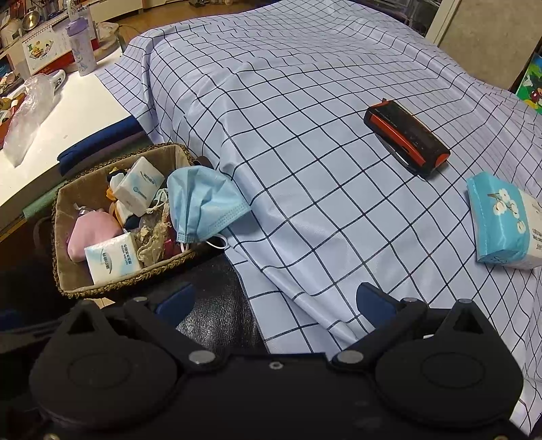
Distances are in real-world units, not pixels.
<question>What's the spatial distance between the spot at pixel (443, 281) and the spot at pixel (155, 51)? No need to be exact.</question>
<answer>Just about 66 cm.</answer>
<question>Okay, the spot at pixel (323, 260) versus the spot at pixel (285, 9): which one's closer to the camera?</question>
<answer>I'd say the spot at pixel (323, 260).</answer>
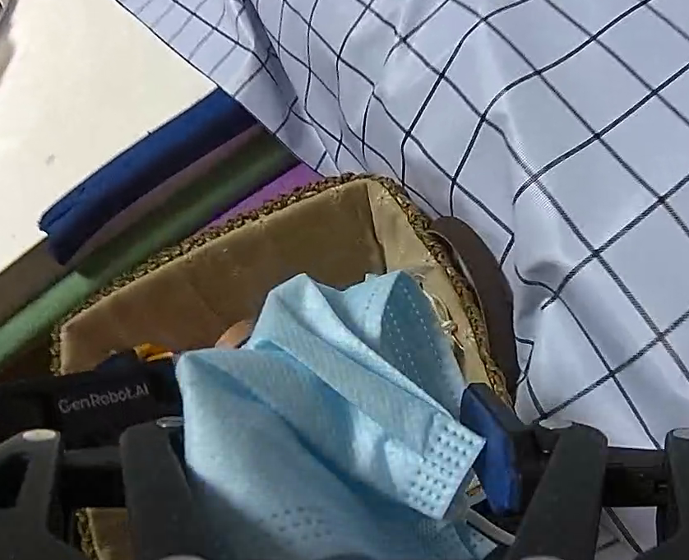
<question>What's the spatial distance between the spot at pixel (409, 413) and the spot at pixel (128, 20)? No need to be exact.</question>
<answer>Just about 54 cm.</answer>
<question>Okay, the spot at pixel (166, 182) versus the spot at pixel (312, 218): which one's closer to the camera?</question>
<answer>I'd say the spot at pixel (312, 218).</answer>
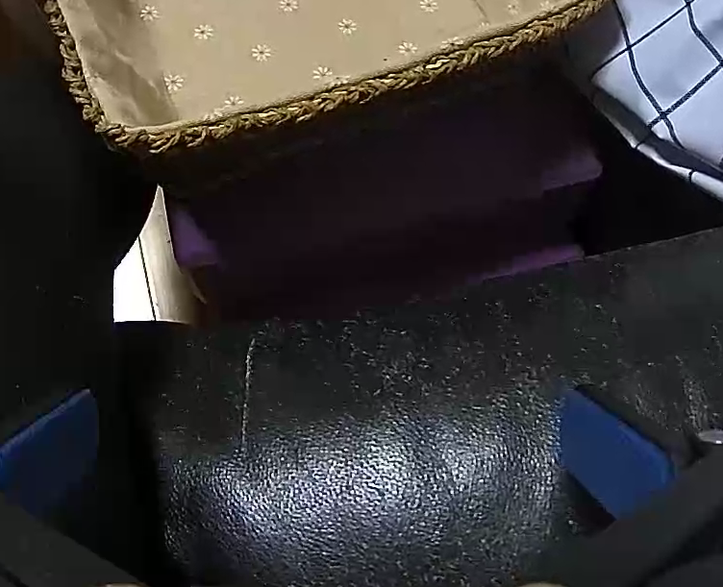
<question>What's the spatial distance between the spot at pixel (497, 56) and the spot at pixel (86, 106)? No need to be exact.</question>
<answer>Just about 15 cm.</answer>
<question>Okay, the spot at pixel (697, 516) versus the spot at pixel (683, 270): which one's closer to the camera?</question>
<answer>I'd say the spot at pixel (697, 516).</answer>
